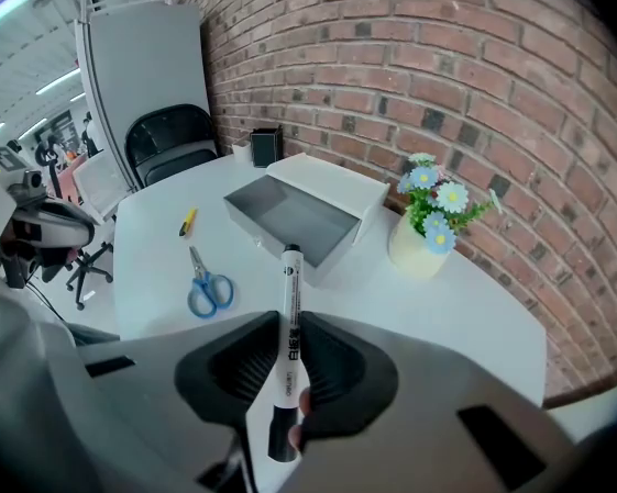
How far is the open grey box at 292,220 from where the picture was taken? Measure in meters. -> 0.340 m from the camera.
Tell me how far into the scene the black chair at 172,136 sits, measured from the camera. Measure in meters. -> Roughly 0.513 m.
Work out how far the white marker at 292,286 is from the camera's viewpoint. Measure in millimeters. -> The camera is 124 mm from the white marker at 292,286.
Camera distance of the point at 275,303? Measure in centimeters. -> It's 23.2 cm away.
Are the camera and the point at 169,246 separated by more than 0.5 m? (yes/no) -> no
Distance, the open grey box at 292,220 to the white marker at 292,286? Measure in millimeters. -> About 233 mm.
